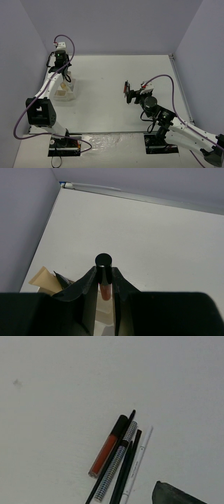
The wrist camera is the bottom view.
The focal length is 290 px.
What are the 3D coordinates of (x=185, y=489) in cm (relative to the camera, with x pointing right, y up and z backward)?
(9.0, -8.7, -37.2)

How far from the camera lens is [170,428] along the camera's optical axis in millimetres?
426

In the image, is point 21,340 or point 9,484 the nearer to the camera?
point 9,484

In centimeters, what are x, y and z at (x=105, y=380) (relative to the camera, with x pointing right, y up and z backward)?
(-1.3, 6.3, -48.2)

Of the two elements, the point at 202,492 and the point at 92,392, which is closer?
the point at 202,492

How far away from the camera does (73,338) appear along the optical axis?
0.546m

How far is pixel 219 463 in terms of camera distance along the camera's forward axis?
393 millimetres

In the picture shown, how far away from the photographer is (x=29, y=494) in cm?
36.7

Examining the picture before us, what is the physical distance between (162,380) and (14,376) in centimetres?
24.7

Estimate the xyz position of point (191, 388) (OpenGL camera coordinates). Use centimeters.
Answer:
(11.7, 4.6, -46.7)

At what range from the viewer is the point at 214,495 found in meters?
0.367

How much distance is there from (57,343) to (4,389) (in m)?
0.136

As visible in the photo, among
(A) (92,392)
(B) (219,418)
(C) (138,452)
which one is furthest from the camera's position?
(A) (92,392)

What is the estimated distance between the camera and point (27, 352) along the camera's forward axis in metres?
0.529

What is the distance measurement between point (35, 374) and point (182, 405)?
245 mm

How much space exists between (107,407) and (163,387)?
0.299 feet

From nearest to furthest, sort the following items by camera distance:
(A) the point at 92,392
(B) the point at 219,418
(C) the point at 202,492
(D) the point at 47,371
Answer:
(C) the point at 202,492 < (B) the point at 219,418 < (A) the point at 92,392 < (D) the point at 47,371

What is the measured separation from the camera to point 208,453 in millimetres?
402

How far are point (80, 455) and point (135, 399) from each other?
0.125 metres

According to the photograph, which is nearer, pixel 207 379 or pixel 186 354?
pixel 207 379

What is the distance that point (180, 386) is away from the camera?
0.471 metres

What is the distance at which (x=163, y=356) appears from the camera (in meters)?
0.510

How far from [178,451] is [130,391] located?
123 mm
